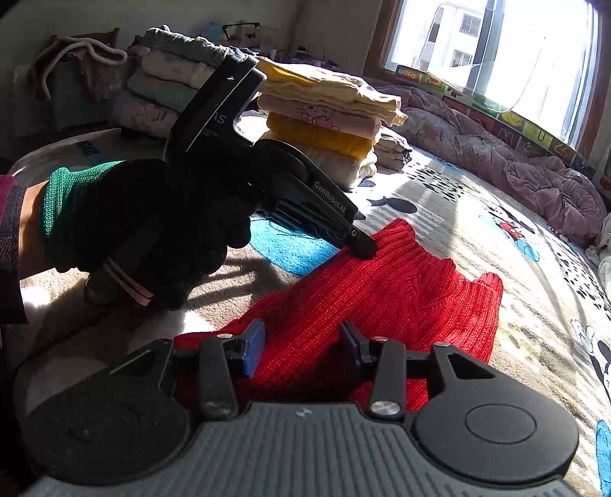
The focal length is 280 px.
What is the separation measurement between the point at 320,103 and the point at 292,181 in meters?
0.34

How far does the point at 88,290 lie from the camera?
186 mm

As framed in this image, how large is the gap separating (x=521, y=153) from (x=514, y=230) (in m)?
1.03

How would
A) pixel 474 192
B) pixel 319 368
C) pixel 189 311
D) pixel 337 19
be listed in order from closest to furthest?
pixel 319 368
pixel 189 311
pixel 474 192
pixel 337 19

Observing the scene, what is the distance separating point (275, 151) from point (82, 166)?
0.41m

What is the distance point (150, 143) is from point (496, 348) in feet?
2.03

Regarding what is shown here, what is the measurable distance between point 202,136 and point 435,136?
4.487 ft

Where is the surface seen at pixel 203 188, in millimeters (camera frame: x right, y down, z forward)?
(-59, -42, 159)

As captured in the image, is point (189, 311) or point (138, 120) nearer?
point (189, 311)

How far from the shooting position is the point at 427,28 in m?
1.25

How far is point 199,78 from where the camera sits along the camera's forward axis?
407 mm

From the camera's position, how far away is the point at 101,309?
17.9 centimetres

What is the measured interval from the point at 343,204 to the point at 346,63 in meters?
2.01

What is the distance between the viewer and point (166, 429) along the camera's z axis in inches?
1.81

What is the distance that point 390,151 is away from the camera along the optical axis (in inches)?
26.04

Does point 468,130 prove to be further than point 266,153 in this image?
Yes

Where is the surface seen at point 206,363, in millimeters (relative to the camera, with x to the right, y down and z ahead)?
(-28, 30, 76)

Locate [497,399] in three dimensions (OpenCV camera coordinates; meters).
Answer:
(0.048, 0.034, 0.051)

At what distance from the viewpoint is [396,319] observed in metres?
0.20

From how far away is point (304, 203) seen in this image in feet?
0.58

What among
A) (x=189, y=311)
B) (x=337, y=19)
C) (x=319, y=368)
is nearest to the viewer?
(x=319, y=368)

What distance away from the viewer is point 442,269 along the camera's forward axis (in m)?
0.29

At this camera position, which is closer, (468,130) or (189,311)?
(189,311)
